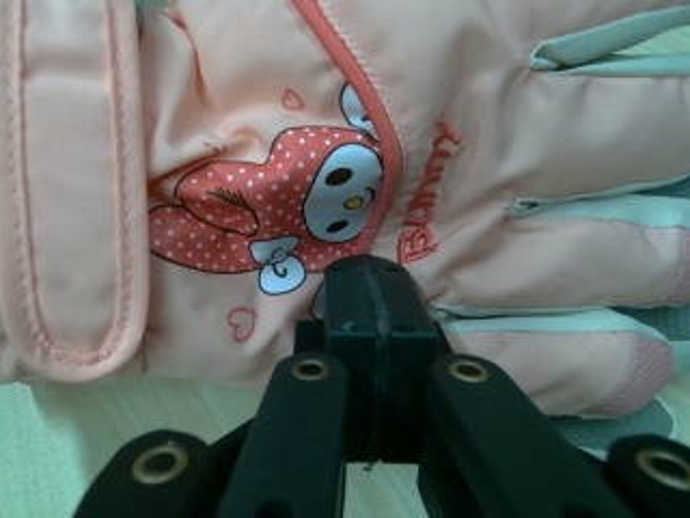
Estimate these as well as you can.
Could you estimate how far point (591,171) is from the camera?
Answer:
About 0.091 m
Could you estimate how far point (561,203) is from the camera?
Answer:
About 0.098 m
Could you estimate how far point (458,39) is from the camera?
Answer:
About 0.077 m
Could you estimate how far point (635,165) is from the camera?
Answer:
About 0.092 m
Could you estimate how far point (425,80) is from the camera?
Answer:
About 0.078 m
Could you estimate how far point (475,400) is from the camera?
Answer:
About 0.064 m
